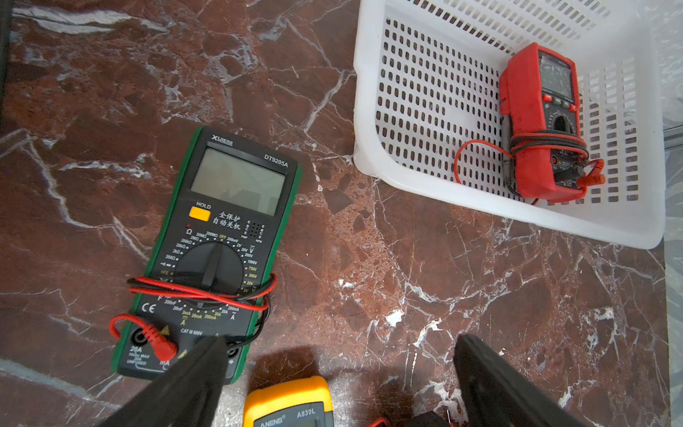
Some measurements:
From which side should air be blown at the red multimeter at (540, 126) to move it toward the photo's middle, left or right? Right
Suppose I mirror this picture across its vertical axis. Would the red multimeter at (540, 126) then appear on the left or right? Left
